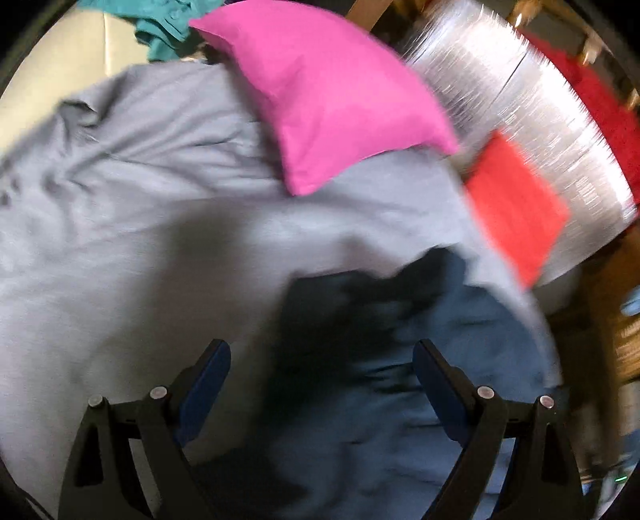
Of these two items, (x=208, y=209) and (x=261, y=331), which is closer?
(x=261, y=331)

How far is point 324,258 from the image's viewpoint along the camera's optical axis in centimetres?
23.4

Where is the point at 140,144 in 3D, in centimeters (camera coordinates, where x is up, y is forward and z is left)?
(15.8, 20.7, 21.8)

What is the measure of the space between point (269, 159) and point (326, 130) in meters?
0.119

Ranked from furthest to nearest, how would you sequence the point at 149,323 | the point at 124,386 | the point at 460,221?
the point at 460,221
the point at 149,323
the point at 124,386

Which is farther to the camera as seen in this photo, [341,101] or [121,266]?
[341,101]

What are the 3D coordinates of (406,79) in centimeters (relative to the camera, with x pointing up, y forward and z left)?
(26.1, 23.6, -11.6)

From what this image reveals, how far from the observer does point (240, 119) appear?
275 mm

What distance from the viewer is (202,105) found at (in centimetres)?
24.5

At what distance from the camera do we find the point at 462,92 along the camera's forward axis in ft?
1.645

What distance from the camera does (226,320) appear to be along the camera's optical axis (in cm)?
16.4

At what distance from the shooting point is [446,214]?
36.2cm

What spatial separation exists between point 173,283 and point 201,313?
32 millimetres

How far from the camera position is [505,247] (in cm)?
52.0

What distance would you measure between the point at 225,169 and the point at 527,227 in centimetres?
75.1

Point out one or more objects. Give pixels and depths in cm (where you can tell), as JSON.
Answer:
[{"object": "silver foil panel", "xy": [540, 132]}, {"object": "red cushion", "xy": [516, 208], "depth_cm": 50.7}, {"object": "grey bedsheet", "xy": [140, 240], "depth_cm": 15.7}, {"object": "dark navy padded jacket", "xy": [400, 400]}, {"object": "pink pillow", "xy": [328, 100], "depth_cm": 18.8}]

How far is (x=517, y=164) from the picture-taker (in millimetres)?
495

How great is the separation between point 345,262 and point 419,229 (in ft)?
0.552
